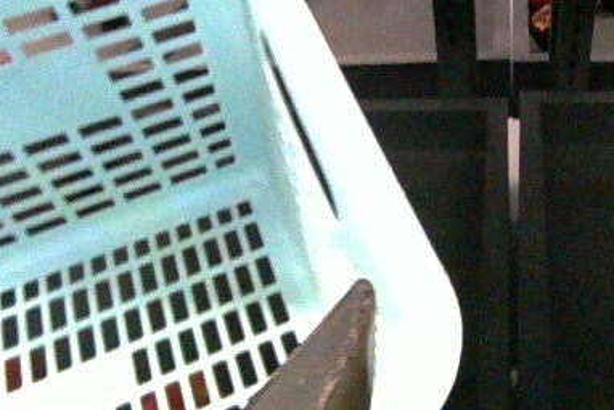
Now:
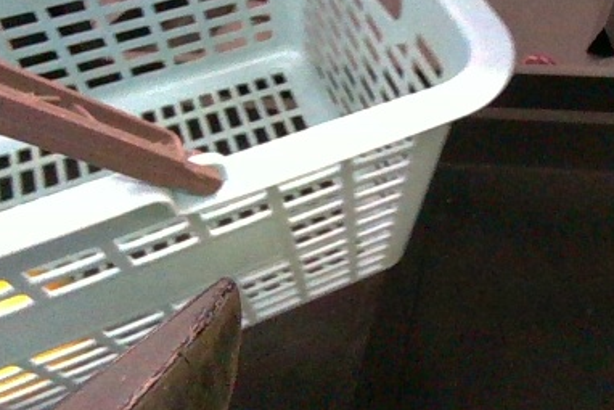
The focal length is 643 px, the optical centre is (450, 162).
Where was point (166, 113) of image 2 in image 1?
[114, 246]
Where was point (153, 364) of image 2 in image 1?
on the gripper
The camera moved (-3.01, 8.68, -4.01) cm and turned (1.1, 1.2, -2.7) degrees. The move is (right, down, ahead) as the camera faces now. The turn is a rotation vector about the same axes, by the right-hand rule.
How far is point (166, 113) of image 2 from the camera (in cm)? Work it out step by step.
Match in image 1: (114, 246)
Lens distortion: small
Corrected for the turn = (114, 246) rotated by (-1.1, -1.2, 2.7) degrees = (92, 243)
Parallax in y = 243 - 113 = 130 px
Pixels from centre = 243 - 162 = 81 px
Depth = (focal length × move down - pixels from centre × move ahead) / parallax = (643 × 8.68 - 81 × (-4.01)) / 130 = (5581.24 - (-324.81)) / 130 = 5906.05 / 130 = 45.4 cm
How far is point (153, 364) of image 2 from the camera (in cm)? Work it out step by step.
Match in image 1: it moves with the camera, so can't triangulate
Estimated depth ≈ 7.7 cm
